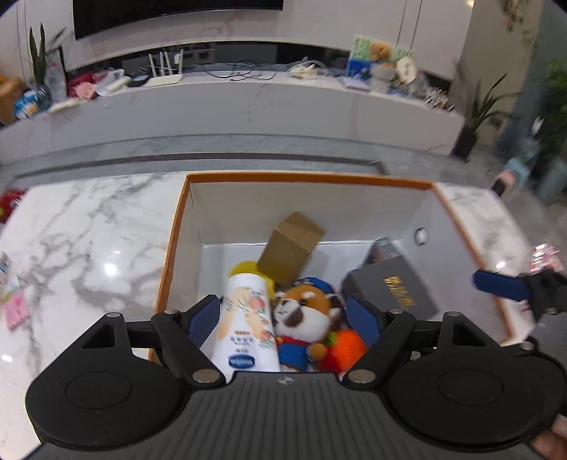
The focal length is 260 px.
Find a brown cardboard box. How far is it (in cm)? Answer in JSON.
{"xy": [292, 243], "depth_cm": 26.4}
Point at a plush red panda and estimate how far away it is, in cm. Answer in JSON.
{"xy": [304, 311], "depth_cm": 22.7}
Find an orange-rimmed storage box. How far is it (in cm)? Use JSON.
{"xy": [354, 178], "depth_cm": 28.1}
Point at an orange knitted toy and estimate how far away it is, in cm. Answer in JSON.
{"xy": [345, 348], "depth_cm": 23.2}
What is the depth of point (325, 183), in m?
0.282
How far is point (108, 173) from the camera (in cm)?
108.3
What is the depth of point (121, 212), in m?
0.366
